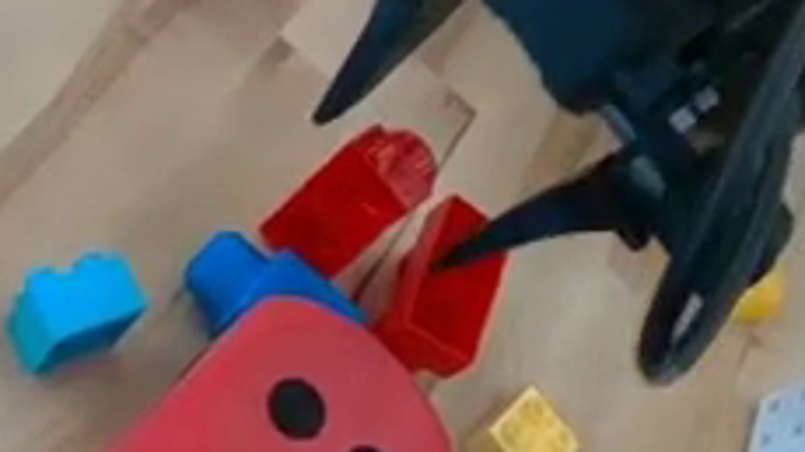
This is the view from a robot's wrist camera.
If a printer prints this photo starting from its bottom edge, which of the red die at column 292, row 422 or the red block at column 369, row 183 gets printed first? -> The red die
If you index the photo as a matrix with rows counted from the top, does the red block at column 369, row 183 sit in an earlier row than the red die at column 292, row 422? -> Yes
